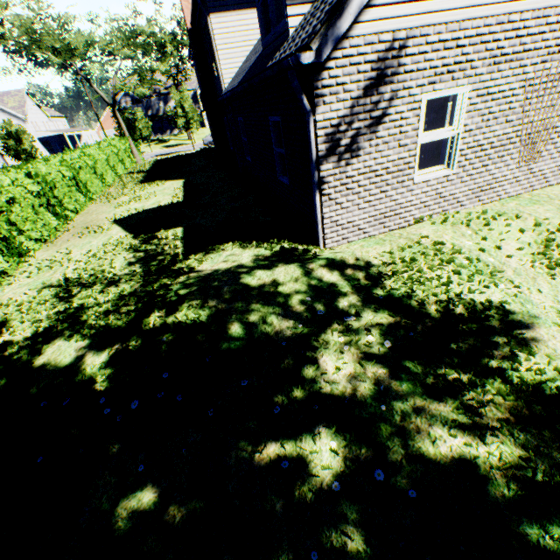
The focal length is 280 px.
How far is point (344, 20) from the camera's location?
3.90 m

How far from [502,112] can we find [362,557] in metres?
7.72

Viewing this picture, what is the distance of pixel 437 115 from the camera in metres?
5.71

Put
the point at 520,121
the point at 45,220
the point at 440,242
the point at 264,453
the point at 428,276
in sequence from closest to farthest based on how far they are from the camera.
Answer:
the point at 264,453, the point at 428,276, the point at 440,242, the point at 520,121, the point at 45,220

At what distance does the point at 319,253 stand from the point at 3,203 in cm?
980

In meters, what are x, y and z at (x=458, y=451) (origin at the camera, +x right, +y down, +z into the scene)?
(1.65, 1.60, 2.60)

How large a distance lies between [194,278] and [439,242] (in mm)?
4702

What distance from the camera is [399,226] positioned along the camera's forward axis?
639 centimetres

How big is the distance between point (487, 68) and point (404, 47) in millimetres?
1898

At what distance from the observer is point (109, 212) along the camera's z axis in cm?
1254

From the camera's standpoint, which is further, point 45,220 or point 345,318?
point 45,220

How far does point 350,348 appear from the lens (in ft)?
11.8

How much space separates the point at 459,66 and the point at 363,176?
2.46 meters

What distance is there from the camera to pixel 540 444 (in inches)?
98.3

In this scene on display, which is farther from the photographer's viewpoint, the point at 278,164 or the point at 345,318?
the point at 278,164

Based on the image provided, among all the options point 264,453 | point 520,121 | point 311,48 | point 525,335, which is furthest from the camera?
point 520,121

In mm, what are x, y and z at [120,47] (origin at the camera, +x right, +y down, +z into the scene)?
(-15443, -22466, 27078)

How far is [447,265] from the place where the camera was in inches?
182

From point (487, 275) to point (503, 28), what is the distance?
14.6 ft

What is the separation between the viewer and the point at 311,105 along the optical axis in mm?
4832

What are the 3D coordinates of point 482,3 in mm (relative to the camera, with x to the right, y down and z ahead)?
(3383, -4610, 4676)

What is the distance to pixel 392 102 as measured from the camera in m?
5.02

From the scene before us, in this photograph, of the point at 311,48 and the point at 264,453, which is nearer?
the point at 264,453
